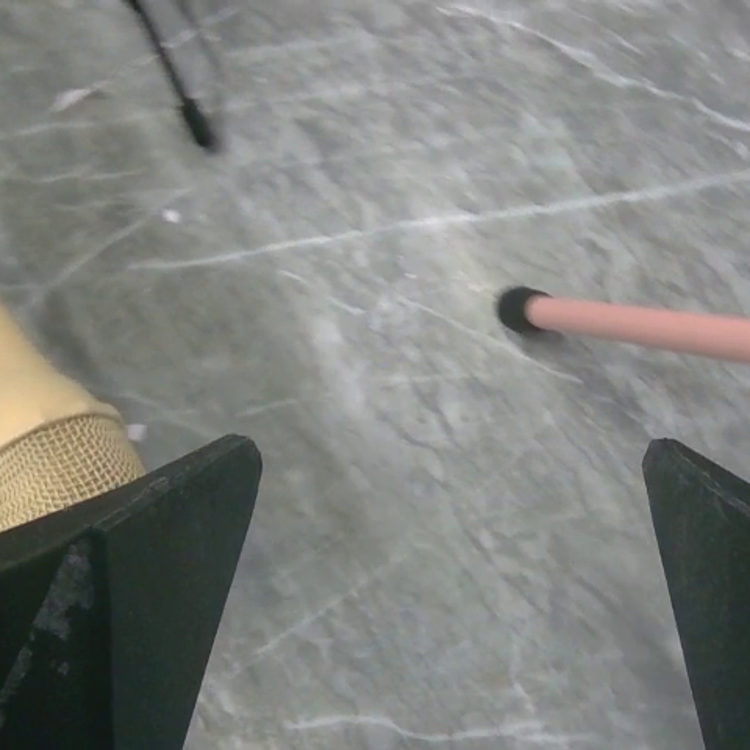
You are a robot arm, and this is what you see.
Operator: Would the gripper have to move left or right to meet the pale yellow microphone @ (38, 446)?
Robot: Left.
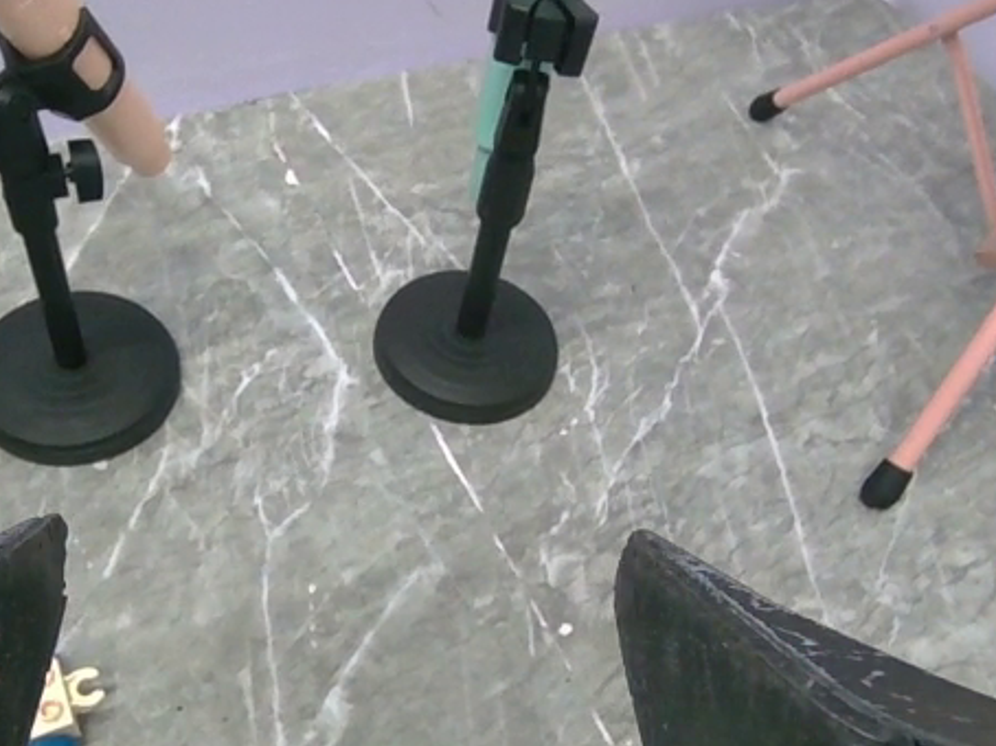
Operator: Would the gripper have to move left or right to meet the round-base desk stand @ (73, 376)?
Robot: Left.
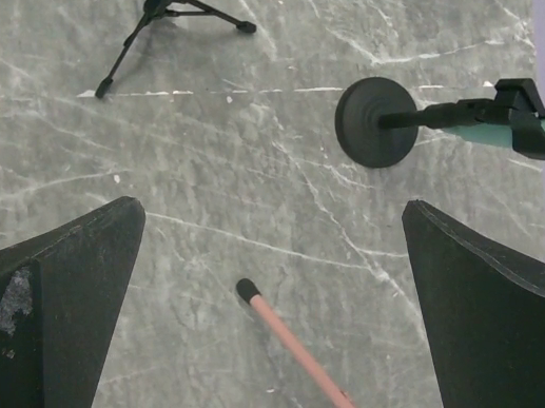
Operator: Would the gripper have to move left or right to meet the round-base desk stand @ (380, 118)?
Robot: Right.
